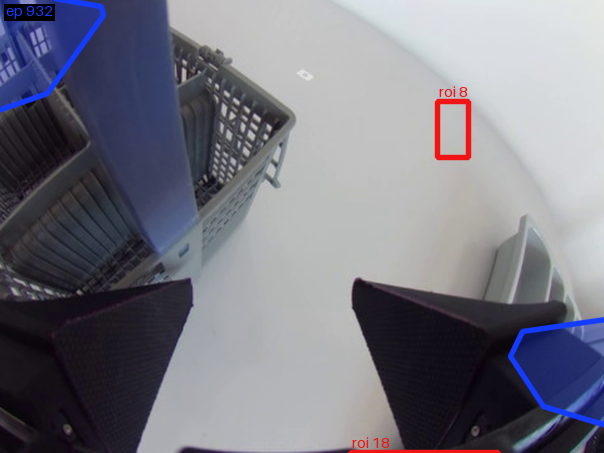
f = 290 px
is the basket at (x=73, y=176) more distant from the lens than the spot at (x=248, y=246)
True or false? False.
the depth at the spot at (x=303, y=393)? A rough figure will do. 19 centimeters.
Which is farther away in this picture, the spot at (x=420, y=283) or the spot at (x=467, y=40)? The spot at (x=467, y=40).
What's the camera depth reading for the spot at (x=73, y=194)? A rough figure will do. 10 centimeters.
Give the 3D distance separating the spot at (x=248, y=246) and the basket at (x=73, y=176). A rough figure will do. 14 centimeters.
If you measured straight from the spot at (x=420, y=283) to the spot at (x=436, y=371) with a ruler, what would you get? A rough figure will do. 22 centimeters.
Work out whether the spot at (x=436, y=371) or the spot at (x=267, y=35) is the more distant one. The spot at (x=267, y=35).
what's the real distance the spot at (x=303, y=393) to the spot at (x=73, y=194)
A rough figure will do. 20 centimeters.
